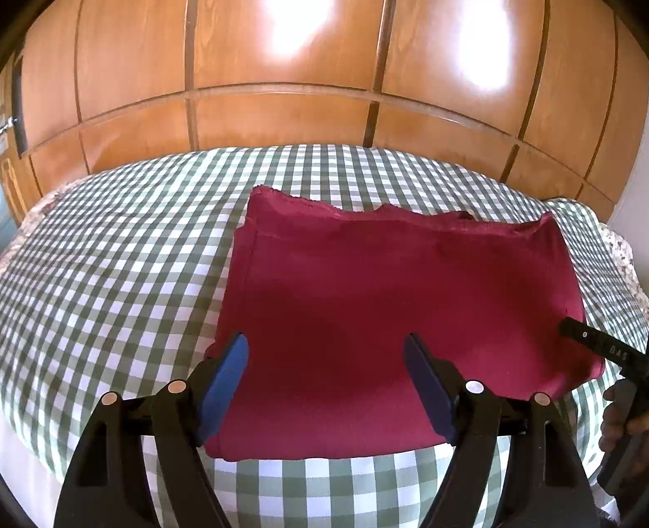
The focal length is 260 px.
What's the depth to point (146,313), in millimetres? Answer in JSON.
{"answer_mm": 192}
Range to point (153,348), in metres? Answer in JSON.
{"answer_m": 0.169}
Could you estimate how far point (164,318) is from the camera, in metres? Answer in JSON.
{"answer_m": 0.192}
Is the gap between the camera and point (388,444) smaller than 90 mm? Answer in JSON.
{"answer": false}
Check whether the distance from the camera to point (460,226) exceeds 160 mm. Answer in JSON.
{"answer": true}
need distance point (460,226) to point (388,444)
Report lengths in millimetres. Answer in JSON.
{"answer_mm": 269}
